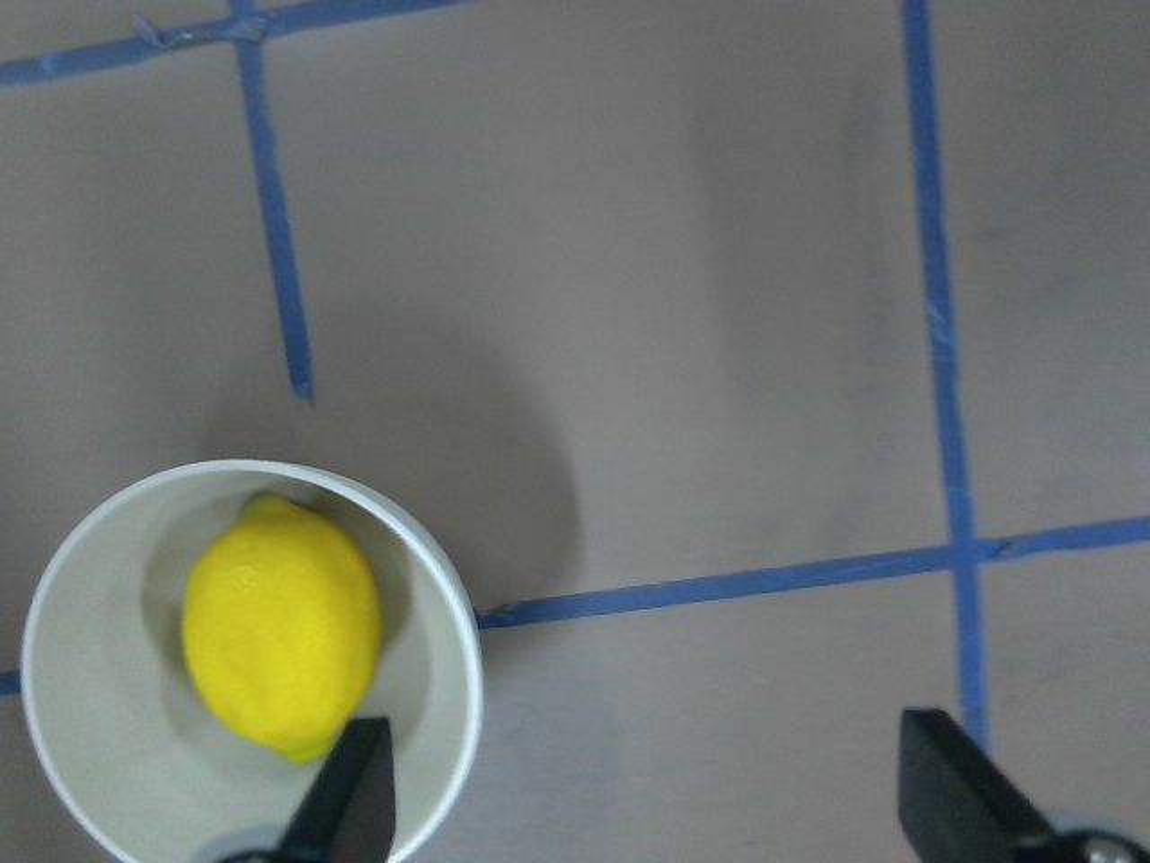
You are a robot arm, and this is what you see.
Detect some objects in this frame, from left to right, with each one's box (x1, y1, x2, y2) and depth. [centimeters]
white bowl: [22, 460, 482, 863], 30.8 cm
yellow lemon: [181, 494, 381, 762], 27.9 cm

